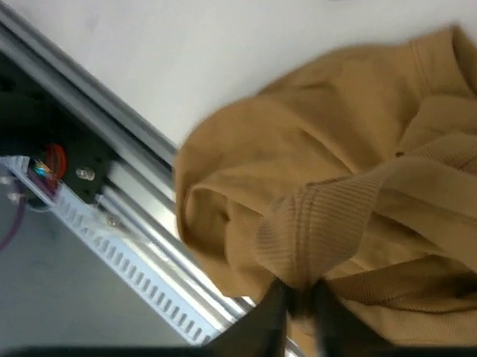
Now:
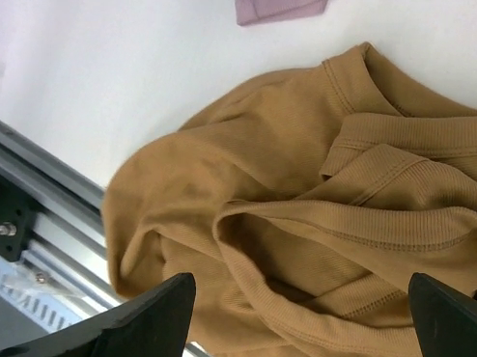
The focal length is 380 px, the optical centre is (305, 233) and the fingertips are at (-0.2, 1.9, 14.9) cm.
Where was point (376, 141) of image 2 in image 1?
[454, 124]
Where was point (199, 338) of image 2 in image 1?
[253, 294]
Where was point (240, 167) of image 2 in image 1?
[314, 136]
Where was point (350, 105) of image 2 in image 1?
[429, 85]
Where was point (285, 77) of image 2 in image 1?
[368, 53]
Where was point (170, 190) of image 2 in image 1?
[241, 151]
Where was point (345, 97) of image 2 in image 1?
[425, 78]
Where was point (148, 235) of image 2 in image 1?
[215, 192]
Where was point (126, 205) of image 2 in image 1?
[197, 161]
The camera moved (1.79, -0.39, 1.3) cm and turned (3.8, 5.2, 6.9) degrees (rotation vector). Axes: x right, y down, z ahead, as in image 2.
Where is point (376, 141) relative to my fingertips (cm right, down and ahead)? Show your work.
Same point in image 1: (454, 124)
Lens distortion: small
With the camera's turn undone = (454, 124) rotated by (-3.8, -5.2, -6.9) degrees = (401, 139)
Parallax in x = 401 - 376 = 25 px
Pixels from centre = 401 - 305 = 96 px
Depth = (focal length * move right - pixels from centre * move ahead) / parallax = (380 * 1.79 - 96 * 1.3) / 25 = (680.2 - 124.8) / 25 = 555.4 / 25 = 22.2 cm
Right of the camera = (x - centre x) * depth / focal length = (376 - 305) * 22.2 / 380 = 4.1 cm
Down from the camera = (y - centre y) * depth / focal length = (141 - 233) * 22.2 / 380 = -5.4 cm
From the fingertips = (right, down, depth) - fingertips = (4.1, -5.4, 22.2) - (-0.2, 1.9, 14.9) = (4.3, -7.3, 7.3) cm
Between the fingers? no
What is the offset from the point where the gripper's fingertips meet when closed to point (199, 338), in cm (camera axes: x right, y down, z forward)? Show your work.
Same point in image 1: (253, 294)
Lens distortion: small
With the camera's turn undone = (253, 294) rotated by (-3.8, -5.2, -6.9) degrees = (226, 329)
Parallax in x = 226 - 199 = 27 px
Pixels from centre = 226 - 305 = -79 px
Depth = (focal length * move right - pixels from centre * move ahead) / parallax = (380 * 1.79 - (-79) * 1.3) / 27 = (680.2 - (-102.7)) / 27 = 782.9 / 27 = 29.0 cm
Right of the camera = (x - centre x) * depth / focal length = (199 - 305) * 29.0 / 380 = -8.1 cm
Down from the camera = (y - centre y) * depth / focal length = (338 - 233) * 29.0 / 380 = 8.0 cm
From the fingertips = (right, down, depth) - fingertips = (-8.1, 8.0, 29.0) - (-0.2, 1.9, 14.9) = (-7.9, 6.1, 14.1) cm
Between the fingers? no
